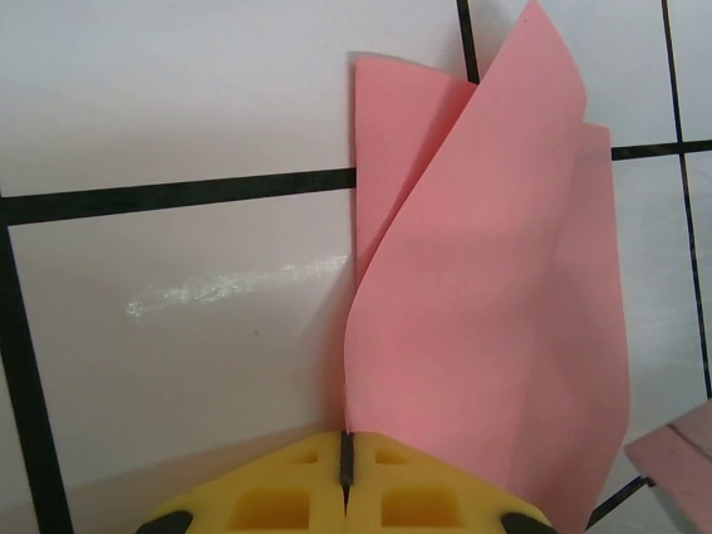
[request] In this picture, how far from the camera is the paper at pixel (x=492, y=298) (cm)? Answer in JSON.
[reply] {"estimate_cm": 11.1}
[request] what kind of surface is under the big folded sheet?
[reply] white tiles with dark lines
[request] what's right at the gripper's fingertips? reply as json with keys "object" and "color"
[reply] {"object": "paper", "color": "pink"}
[request] The surface at (x=324, y=116) and the surface at (x=672, y=251): which is further from the camera? Answer in JSON.
[reply] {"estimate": "surface at (x=672, y=251)"}
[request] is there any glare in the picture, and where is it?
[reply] yes, a streak on the shiny surface at the left
